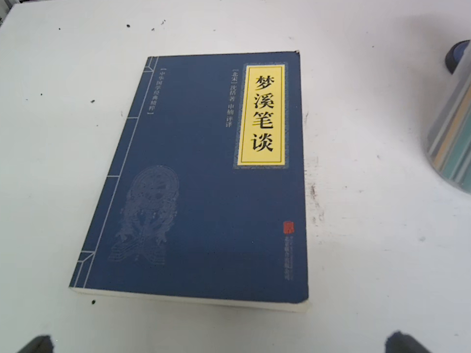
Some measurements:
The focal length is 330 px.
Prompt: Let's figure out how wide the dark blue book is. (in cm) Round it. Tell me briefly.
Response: 13 cm

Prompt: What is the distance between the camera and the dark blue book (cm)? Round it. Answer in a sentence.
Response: It's 21 cm away.

